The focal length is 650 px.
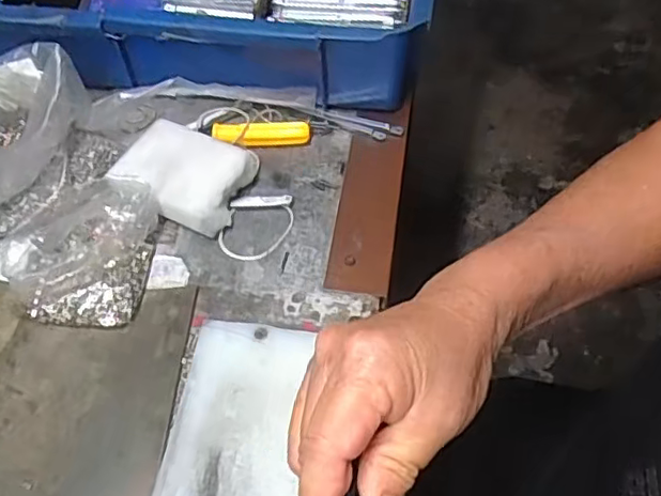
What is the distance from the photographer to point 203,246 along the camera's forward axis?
1.363ft

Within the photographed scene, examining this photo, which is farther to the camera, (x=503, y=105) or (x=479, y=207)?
(x=503, y=105)

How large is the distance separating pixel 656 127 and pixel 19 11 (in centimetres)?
40.6

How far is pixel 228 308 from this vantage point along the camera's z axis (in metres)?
0.389

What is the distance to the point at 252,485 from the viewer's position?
32.0 cm

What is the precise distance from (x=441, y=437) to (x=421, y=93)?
3.937 feet

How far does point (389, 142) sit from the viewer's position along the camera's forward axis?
460mm

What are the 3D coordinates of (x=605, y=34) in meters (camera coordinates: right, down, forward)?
(0.634, -0.491, 1.475)

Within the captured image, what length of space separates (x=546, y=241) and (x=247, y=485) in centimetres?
18.5

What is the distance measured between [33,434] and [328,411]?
196 mm

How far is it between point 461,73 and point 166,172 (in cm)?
112.2

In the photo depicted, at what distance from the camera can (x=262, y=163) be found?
453 mm

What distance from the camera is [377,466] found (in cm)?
24.5

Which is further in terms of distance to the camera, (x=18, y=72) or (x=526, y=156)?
(x=526, y=156)

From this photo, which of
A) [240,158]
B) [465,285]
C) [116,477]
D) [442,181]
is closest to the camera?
[465,285]

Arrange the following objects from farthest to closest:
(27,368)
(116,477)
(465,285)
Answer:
(27,368), (116,477), (465,285)

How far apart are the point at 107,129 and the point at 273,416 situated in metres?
0.249

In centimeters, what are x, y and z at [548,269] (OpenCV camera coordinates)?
(9.9, 1.0, 29.6)

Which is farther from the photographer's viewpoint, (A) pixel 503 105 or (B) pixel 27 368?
(A) pixel 503 105

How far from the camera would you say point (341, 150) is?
0.462 meters

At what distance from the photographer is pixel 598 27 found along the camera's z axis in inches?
59.38

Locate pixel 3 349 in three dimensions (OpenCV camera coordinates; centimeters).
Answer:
(-18.7, 5.8, 37.6)

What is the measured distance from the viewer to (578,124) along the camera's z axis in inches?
52.43
